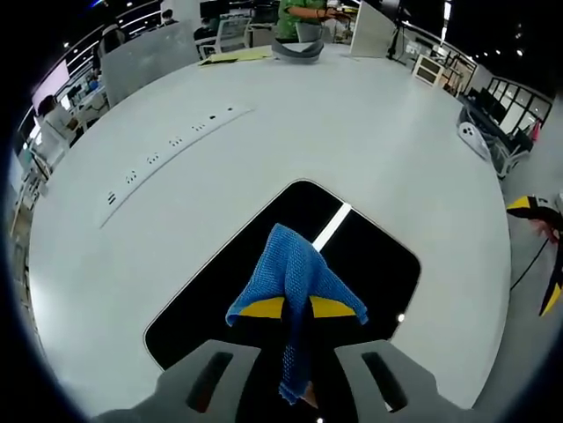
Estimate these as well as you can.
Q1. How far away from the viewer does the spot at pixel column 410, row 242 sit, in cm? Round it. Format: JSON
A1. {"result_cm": 17}

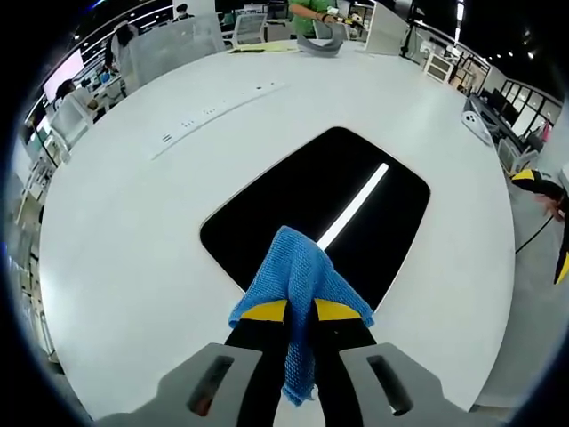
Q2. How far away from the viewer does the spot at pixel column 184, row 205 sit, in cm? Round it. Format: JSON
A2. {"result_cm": 17}

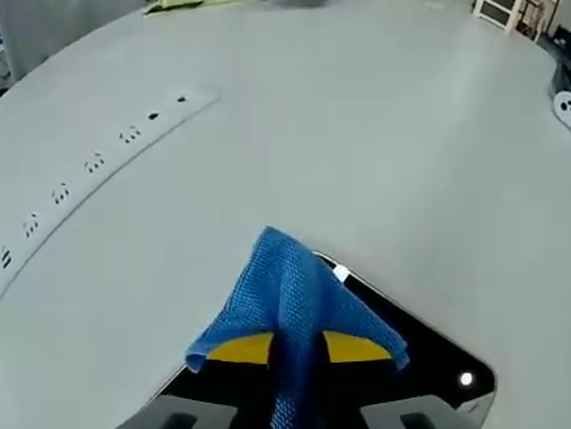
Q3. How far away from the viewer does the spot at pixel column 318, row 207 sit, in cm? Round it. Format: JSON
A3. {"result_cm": 18}

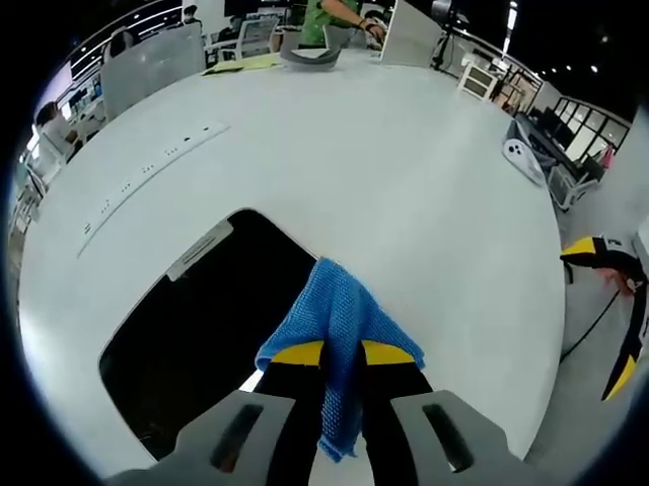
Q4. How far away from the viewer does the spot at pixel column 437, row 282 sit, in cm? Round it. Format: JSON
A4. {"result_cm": 17}

